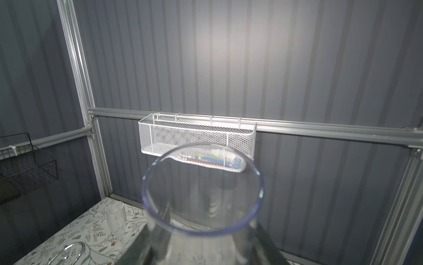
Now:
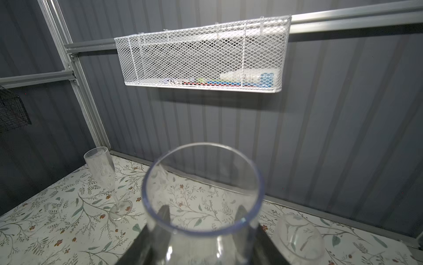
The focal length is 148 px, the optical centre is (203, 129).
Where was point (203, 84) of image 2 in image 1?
[200, 161]
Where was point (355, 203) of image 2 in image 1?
[317, 248]
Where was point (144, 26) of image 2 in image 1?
[157, 106]
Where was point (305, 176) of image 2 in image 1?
[278, 225]
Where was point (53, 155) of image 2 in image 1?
[62, 202]
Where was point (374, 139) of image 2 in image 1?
[319, 200]
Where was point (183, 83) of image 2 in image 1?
[187, 158]
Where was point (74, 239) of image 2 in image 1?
out of view
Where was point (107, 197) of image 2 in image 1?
[112, 244]
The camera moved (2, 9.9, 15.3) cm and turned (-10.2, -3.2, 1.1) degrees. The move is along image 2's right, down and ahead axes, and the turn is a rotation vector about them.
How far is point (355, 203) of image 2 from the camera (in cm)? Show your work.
Same point in image 1: (317, 248)
Lens distortion: small, but non-square pixels can throw off triangulation
Depth by eye ~ 40.5 cm
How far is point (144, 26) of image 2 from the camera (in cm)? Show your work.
Same point in image 1: (157, 106)
Lens distortion: small, but non-square pixels can throw off triangulation
Depth by eye ~ 45.4 cm
